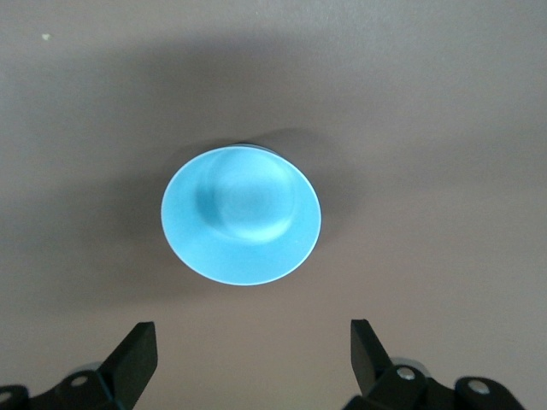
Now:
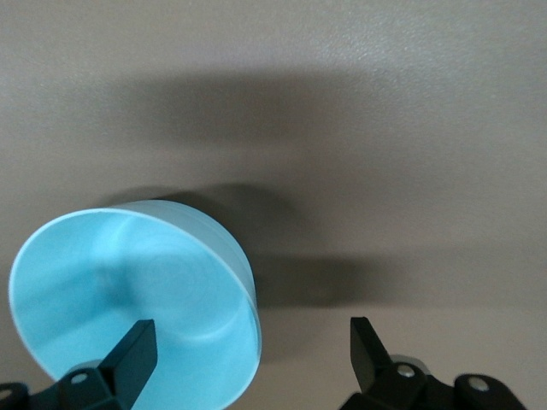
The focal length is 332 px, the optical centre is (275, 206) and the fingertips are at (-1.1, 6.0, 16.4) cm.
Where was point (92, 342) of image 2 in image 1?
[203, 249]
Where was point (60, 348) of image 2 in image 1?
[189, 252]
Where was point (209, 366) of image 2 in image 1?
[275, 252]
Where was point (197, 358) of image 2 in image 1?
[266, 249]
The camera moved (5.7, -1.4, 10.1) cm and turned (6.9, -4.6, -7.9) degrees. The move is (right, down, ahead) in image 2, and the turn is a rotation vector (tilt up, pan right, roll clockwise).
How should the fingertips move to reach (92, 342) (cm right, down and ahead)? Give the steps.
Match in image 1: (203, 249)
Lens distortion: small
Without the rotation = (203, 249) rotated by (-6.9, 4.6, 7.9) degrees = (221, 281)
Shift in x = 221 - 92 = 129 px
Pixels from centre = 221 - 275 = -54 px
Depth = (focal length * move right - pixels from centre * move ahead) / shift = (332 * 5.7 - (-54) * 10.1) / 129 = (1892.4 - (-545.4)) / 129 = 2437.8 / 129 = 18.9 cm
Right of the camera: about -10.6 cm
Down from the camera: about 7.9 cm
From the fingertips = (right, down, depth) - fingertips = (-10.6, 7.9, 18.9) - (-1.1, 6.0, 16.4) = (-9.5, 1.9, 2.5) cm
Between the fingers? no
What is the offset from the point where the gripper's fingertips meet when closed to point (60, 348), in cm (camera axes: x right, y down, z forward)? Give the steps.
Match in image 1: (189, 252)
Lens distortion: small
Without the rotation = (189, 252) rotated by (-6.9, 4.6, 7.9) degrees = (207, 282)
Shift in x = 207 - 60 = 147 px
Pixels from centre = 207 - 275 = -68 px
Depth = (focal length * move right - pixels from centre * move ahead) / shift = (332 * 5.7 - (-68) * 10.1) / 147 = (1892.4 - (-686.8)) / 147 = 2579.2 / 147 = 17.5 cm
Right of the camera: about -11.5 cm
Down from the camera: about 7.6 cm
From the fingertips = (right, down, depth) - fingertips = (-11.5, 7.6, 17.5) - (-1.1, 6.0, 16.4) = (-10.4, 1.6, 1.1) cm
Between the fingers? no
